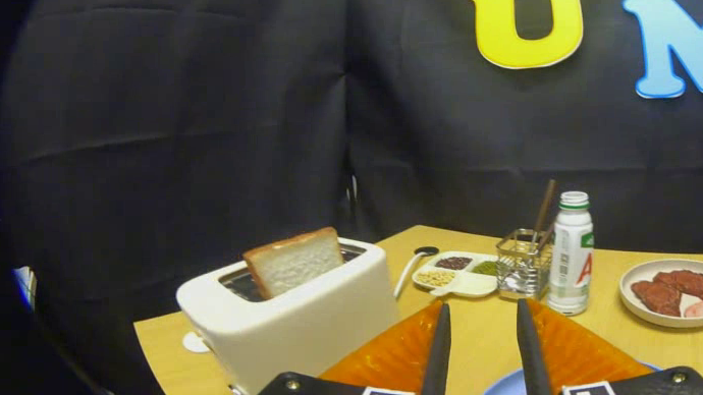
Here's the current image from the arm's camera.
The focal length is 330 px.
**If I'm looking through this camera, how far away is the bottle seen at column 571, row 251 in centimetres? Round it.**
36 cm

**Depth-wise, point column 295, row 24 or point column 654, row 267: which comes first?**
point column 654, row 267

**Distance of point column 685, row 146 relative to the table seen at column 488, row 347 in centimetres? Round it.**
63 cm

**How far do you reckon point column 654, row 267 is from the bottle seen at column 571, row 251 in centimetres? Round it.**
23 cm

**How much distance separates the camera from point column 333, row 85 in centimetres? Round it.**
112 cm

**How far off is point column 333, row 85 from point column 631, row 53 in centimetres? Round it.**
94 cm

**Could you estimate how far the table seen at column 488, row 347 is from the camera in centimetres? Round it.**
38 cm

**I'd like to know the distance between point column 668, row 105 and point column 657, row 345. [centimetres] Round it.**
59 cm

